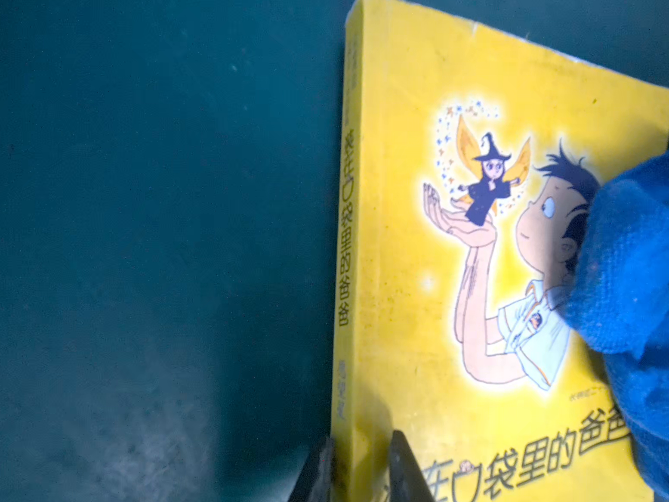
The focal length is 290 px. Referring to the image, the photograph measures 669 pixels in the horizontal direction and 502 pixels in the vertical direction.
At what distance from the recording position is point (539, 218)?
104mm

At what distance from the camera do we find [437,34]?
0.092m

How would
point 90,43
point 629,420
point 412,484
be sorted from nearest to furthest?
1. point 412,484
2. point 90,43
3. point 629,420

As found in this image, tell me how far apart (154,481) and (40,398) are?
0.122 ft

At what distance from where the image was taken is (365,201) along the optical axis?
8.4 centimetres

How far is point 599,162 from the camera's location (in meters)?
0.112

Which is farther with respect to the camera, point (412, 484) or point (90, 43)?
point (90, 43)

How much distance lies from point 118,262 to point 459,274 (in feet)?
0.337

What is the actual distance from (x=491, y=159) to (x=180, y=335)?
11.5 cm

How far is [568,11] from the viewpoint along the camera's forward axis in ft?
0.410

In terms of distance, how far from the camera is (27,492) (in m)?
0.085

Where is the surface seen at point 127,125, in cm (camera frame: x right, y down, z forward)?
(-5.8, -3.3, 8.9)

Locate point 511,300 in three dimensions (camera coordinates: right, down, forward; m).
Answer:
(0.065, 0.017, 0.099)

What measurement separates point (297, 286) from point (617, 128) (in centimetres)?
14.8

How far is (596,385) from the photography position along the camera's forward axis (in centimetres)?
11.1

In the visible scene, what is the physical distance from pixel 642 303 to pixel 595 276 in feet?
0.075

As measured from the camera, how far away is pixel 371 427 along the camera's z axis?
80 mm

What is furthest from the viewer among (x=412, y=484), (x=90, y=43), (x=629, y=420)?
(x=629, y=420)

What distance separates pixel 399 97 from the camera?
89 millimetres

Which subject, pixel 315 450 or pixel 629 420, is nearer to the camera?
pixel 315 450

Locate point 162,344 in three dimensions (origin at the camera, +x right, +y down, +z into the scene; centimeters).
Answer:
(-5.0, 2.6, 8.9)

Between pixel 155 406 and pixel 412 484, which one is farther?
pixel 155 406

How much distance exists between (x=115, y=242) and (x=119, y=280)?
0.010 m
